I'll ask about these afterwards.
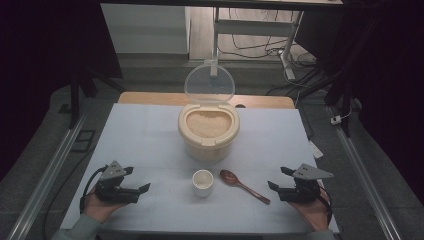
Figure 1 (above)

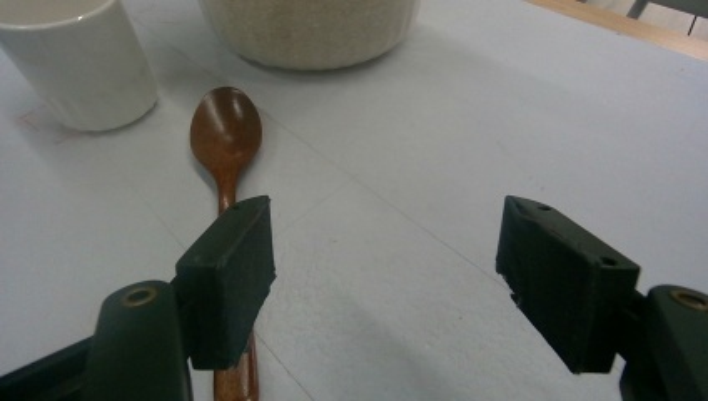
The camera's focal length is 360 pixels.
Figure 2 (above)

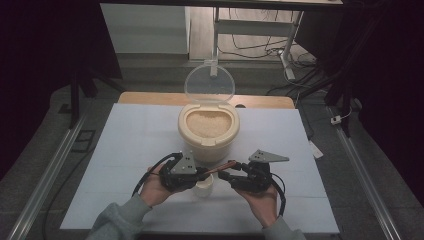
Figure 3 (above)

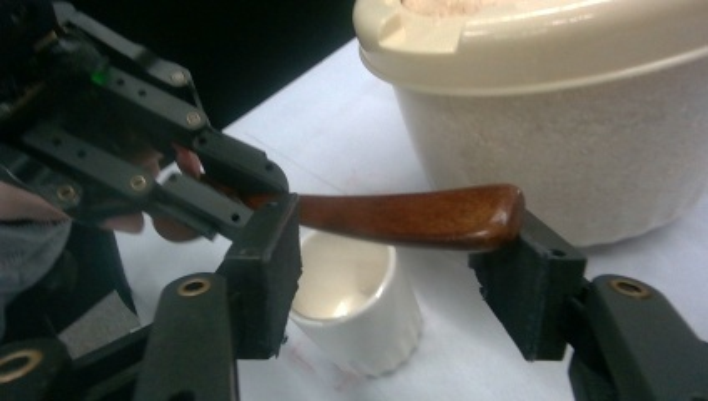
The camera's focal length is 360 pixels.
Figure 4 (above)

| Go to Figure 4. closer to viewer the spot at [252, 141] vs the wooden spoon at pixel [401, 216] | The wooden spoon at pixel [401, 216]. |
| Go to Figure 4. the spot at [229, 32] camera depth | 105.1 centimeters. |
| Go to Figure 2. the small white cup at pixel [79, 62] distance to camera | 19.0 centimeters. |
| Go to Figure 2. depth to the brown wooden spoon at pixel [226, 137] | 20.1 centimeters. |
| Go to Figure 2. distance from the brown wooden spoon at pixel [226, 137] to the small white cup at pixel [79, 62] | 8.4 centimeters. |
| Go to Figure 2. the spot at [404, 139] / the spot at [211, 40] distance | 19.3 centimeters. |
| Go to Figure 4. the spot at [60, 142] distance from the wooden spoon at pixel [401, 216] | 12.6 centimeters. |
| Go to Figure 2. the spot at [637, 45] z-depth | 31.6 centimeters. |
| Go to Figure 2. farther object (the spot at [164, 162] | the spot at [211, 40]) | The spot at [211, 40]. |
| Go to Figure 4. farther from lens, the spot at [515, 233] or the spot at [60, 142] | The spot at [60, 142]. |
